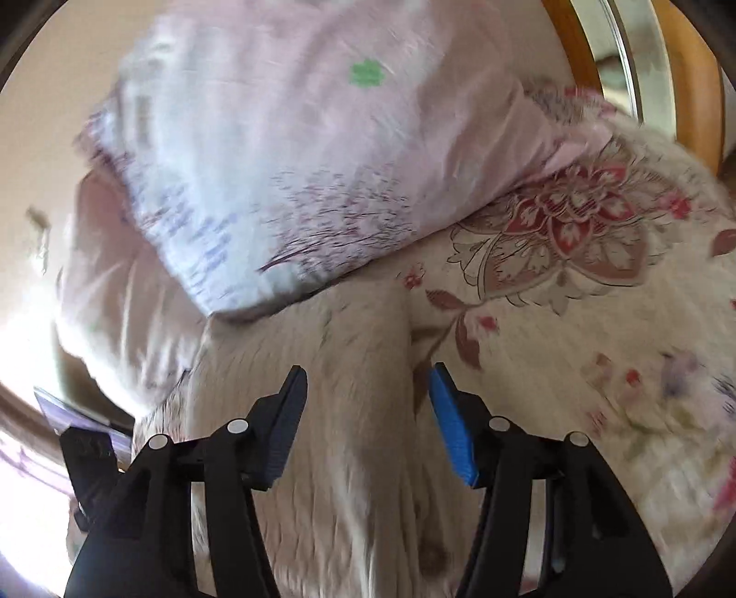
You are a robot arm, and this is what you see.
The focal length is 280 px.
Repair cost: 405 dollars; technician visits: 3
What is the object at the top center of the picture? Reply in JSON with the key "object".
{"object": "pillow"}
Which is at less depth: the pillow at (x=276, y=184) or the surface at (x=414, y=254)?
pillow at (x=276, y=184)
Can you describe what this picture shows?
A black gripper reaches toward a beige knitted item lying on a floral bedspread, with pale flower-patterned pillows behind it.
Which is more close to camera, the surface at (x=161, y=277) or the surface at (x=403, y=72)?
surface at (x=403, y=72)
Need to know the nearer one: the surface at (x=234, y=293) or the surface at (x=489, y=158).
surface at (x=489, y=158)
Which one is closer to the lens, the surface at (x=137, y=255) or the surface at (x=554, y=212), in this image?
surface at (x=554, y=212)
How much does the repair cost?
The repair costs 405 dollars.
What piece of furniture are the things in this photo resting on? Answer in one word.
Bed
